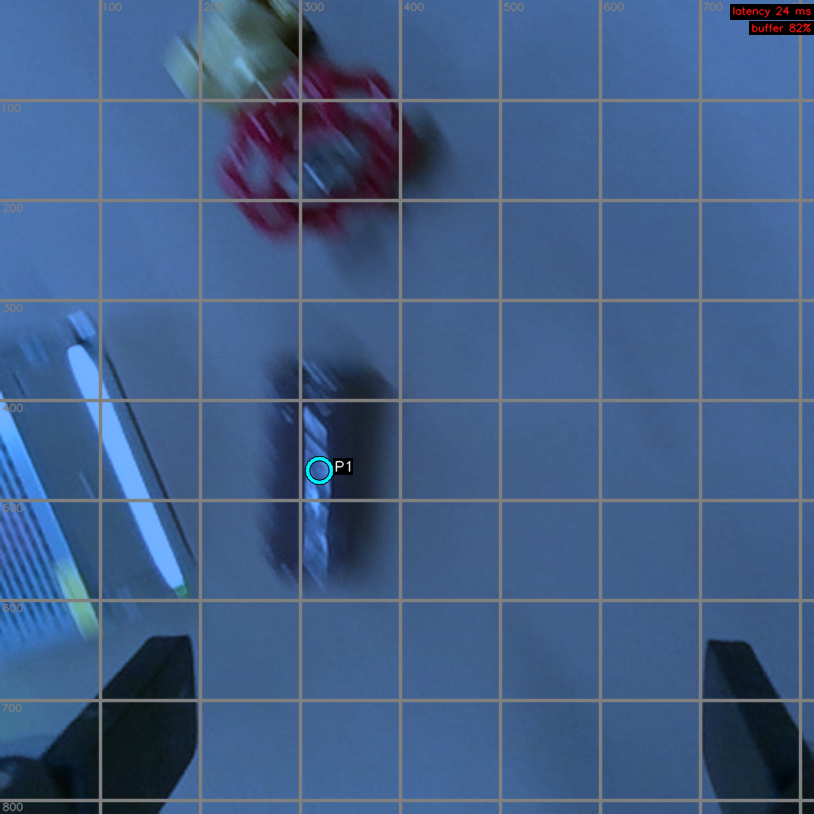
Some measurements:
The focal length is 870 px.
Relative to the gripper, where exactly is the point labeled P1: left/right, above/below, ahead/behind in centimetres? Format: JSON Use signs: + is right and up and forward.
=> {"right_cm": -4.3, "up_cm": 2.3, "forward_cm": 8.8}
